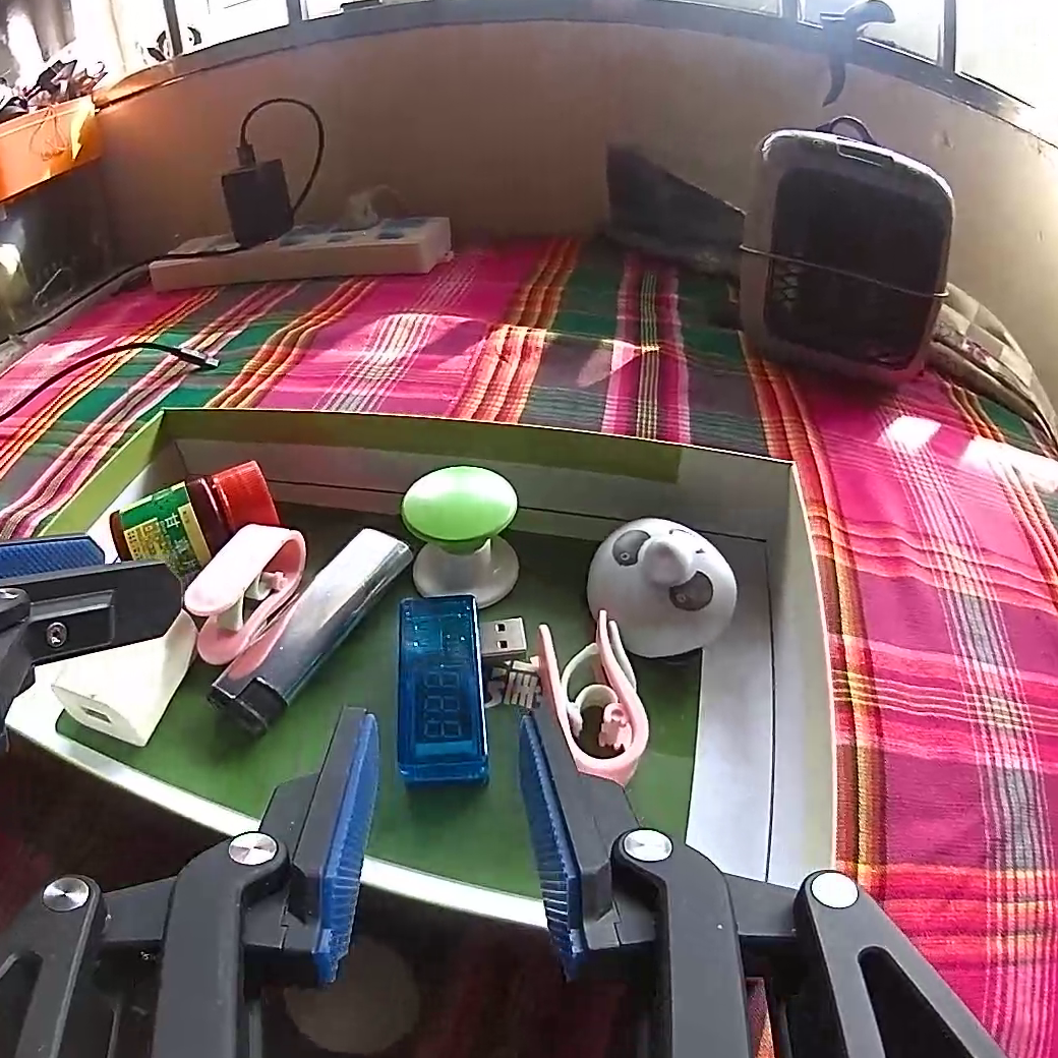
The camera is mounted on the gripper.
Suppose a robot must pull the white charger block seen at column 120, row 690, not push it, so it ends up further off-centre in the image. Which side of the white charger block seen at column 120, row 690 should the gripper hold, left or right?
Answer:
left
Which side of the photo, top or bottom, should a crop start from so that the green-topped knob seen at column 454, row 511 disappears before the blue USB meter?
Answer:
top
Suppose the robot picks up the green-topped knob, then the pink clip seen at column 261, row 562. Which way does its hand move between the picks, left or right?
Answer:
left
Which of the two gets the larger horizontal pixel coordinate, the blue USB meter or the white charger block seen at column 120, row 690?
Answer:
the blue USB meter
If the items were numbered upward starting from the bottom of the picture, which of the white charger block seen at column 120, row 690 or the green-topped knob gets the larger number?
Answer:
the green-topped knob
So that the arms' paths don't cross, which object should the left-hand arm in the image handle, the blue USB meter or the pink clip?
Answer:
the pink clip
